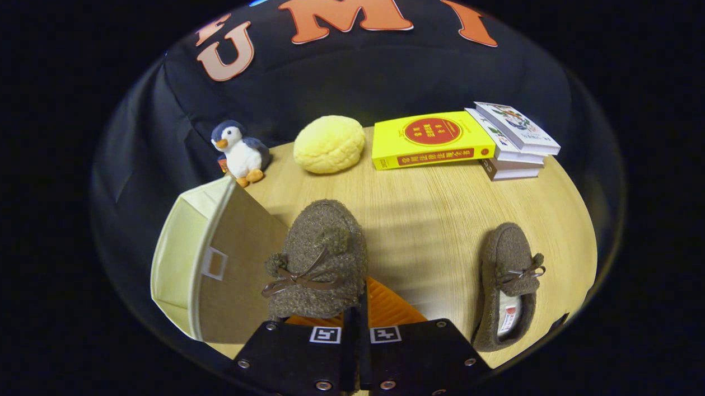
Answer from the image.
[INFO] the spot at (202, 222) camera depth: 0.287 m
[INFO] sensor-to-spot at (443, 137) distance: 0.339 m
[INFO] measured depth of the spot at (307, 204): 0.379 m
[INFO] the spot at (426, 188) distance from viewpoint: 0.331 m
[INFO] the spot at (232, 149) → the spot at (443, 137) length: 0.531 m
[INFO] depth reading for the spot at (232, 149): 0.418 m
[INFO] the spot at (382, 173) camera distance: 0.385 m
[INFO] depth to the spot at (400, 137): 0.387 m
